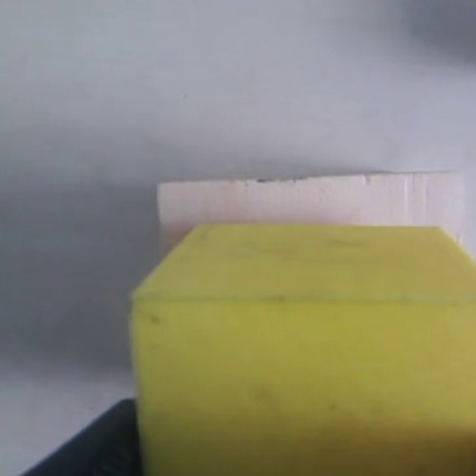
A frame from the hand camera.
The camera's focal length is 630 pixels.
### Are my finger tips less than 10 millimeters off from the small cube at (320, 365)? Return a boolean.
False

